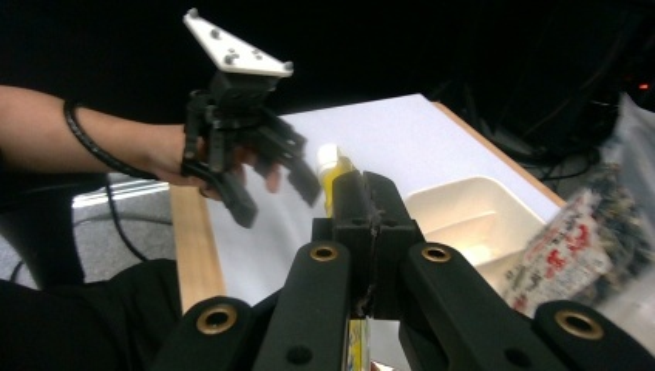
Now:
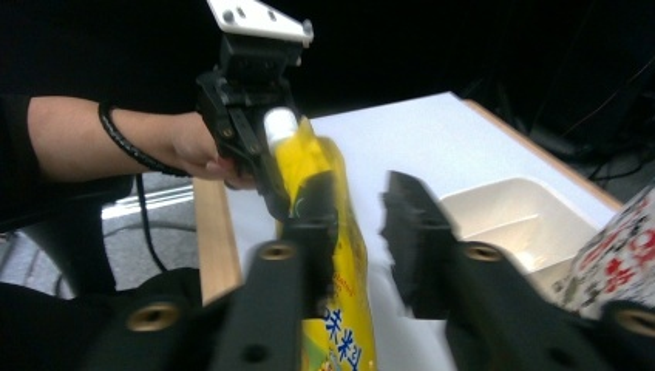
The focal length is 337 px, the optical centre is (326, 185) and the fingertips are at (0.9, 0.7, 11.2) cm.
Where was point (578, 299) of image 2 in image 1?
[525, 284]
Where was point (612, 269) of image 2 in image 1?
[553, 258]
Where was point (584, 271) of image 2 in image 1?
[532, 260]
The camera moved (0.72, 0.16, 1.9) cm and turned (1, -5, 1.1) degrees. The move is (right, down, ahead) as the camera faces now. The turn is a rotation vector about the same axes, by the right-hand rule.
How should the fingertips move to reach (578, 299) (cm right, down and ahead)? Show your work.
In image 1: (525, 284)
Lens distortion: small
With the camera's turn undone = (525, 284) rotated by (-1, 5, -1.1) degrees = (570, 292)
Parallax in x = 570 - 578 = -8 px, too small to triangulate
Estimated depth ≈ 26.1 cm
Right of the camera ≈ 19.7 cm
Down from the camera ≈ 8.9 cm
Offset = (right, down, depth) - fingertips = (19.7, 8.9, 26.1) - (0.9, 0.7, 11.2) = (18.8, 8.2, 14.9) cm
Between the fingers? no
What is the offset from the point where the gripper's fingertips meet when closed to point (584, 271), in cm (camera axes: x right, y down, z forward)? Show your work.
In image 1: (532, 260)
Lens distortion: small
With the camera's turn undone = (532, 260) rotated by (-1, 5, -1.1) degrees = (577, 266)
Parallax in x = 577 - 584 = -7 px, too small to triangulate
Estimated depth ≈ 27.1 cm
Right of the camera ≈ 21.0 cm
Down from the camera ≈ 7.0 cm
Offset = (right, down, depth) - fingertips = (21.0, 7.0, 27.1) - (0.9, 0.7, 11.2) = (20.1, 6.3, 15.9) cm
Between the fingers? no
